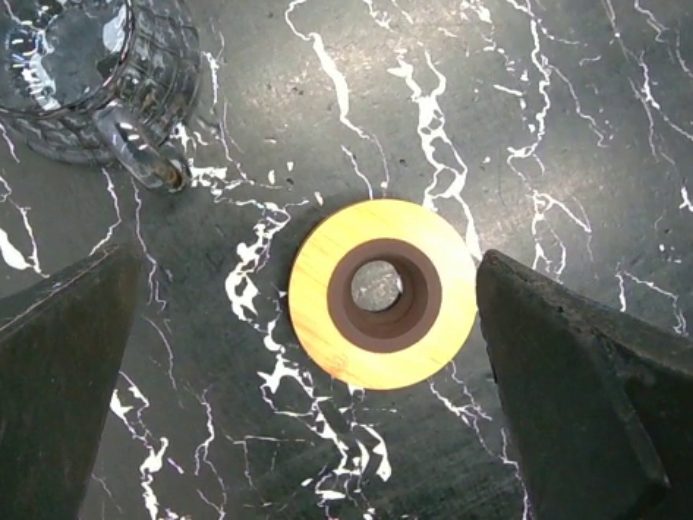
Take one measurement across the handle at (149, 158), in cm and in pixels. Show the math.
Real span ≈ 4.9 cm
Edge pixels: (95, 112), (182, 186)
Apparent span = √((182 - 95)² + (186 - 112)²) = 114 px
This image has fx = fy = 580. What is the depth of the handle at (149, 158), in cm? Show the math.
Distance = focal length × real span / apparent span = 580 × 4.9 / 114 = 24.9 cm
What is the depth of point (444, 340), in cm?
30.1
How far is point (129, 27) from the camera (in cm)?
22.0
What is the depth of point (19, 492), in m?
0.09
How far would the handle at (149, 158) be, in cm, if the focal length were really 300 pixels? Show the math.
Distance = focal length × real span / apparent span = 300 × 4.9 / 114 = 12.9 cm
